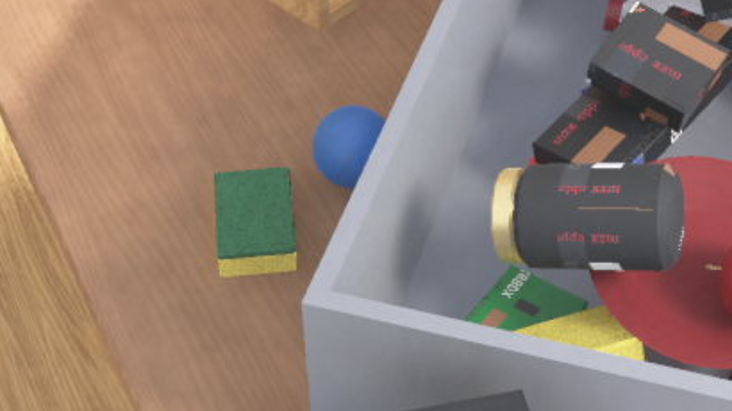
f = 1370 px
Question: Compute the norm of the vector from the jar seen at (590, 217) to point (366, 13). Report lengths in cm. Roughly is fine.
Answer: 48 centimeters

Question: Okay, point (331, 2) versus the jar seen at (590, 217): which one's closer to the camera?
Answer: the jar seen at (590, 217)

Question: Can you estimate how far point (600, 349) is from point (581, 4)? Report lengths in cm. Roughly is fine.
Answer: 49 centimeters

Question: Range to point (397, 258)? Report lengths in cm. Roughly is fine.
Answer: 98 centimeters

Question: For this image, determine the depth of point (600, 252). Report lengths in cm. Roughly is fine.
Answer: 87 centimeters

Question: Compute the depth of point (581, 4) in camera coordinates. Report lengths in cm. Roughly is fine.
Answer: 128 centimeters

